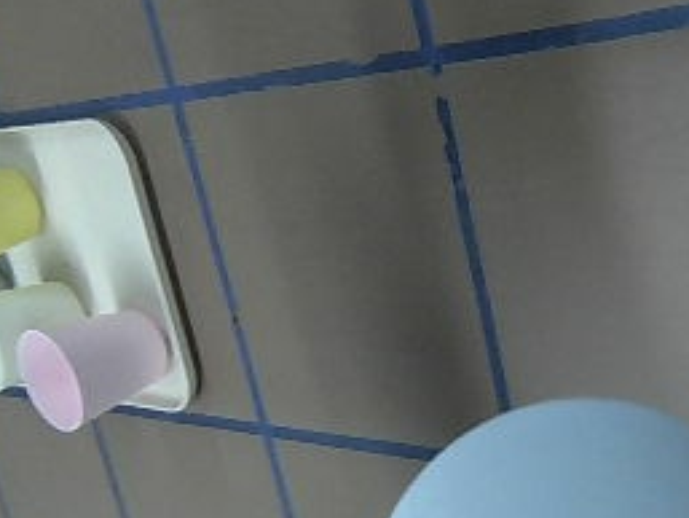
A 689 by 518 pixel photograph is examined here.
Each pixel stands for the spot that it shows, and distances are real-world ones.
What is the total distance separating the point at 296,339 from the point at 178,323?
12.8cm

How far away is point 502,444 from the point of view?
177mm

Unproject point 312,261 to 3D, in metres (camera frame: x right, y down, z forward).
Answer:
(-0.020, 0.002, 0.802)

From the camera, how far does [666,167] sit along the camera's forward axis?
1.905ft

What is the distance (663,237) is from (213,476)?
49.1 cm

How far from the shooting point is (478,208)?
67.9cm

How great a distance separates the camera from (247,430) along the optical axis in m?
0.918

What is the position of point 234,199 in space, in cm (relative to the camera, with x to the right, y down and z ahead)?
(-7.0, -3.8, 84.2)

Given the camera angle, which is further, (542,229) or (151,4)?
(151,4)

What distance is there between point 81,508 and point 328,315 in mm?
462

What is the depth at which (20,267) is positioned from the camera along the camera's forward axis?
1072 millimetres

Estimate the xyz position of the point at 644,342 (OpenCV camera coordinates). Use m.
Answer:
(0.152, 0.041, 0.621)

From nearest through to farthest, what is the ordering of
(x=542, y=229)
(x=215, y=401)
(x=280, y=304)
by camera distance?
(x=542, y=229) < (x=280, y=304) < (x=215, y=401)

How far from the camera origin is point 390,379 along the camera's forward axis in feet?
2.563

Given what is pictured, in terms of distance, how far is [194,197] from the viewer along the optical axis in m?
0.875

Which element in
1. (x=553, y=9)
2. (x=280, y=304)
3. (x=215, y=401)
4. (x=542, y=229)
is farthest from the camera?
(x=215, y=401)

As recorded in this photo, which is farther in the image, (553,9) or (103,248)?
(103,248)

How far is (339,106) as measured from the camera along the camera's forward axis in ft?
2.422

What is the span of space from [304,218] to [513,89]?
0.664 ft

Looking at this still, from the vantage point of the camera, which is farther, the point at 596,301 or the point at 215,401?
the point at 215,401

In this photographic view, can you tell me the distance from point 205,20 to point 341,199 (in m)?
0.145

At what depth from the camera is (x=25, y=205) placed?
1.014 metres

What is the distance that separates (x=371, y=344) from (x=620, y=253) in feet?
0.705
